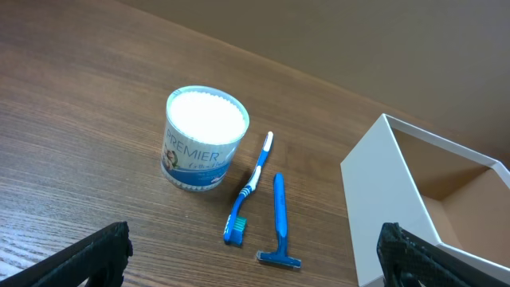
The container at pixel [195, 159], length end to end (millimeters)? About 107 mm
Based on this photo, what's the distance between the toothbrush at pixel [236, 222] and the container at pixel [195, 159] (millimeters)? About 74 mm
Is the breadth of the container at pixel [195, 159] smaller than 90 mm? Yes
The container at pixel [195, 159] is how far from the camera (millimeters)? About 238 mm
